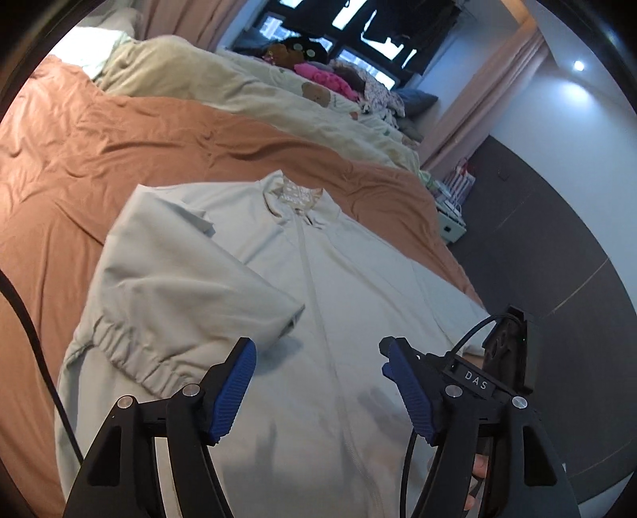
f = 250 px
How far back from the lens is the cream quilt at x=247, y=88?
Roughly 67.2cm from the viewpoint.
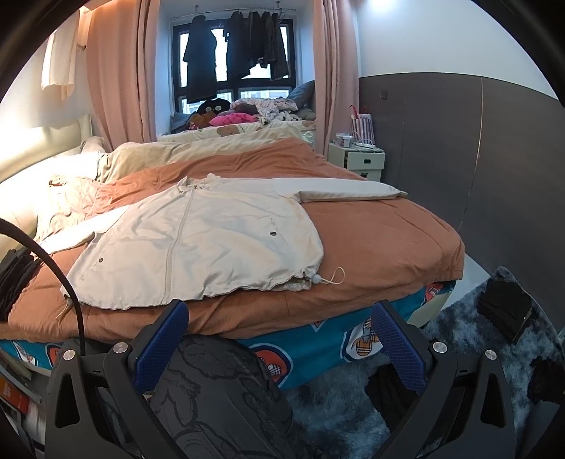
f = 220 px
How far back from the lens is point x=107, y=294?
Roughly 20.7cm from the viewpoint.
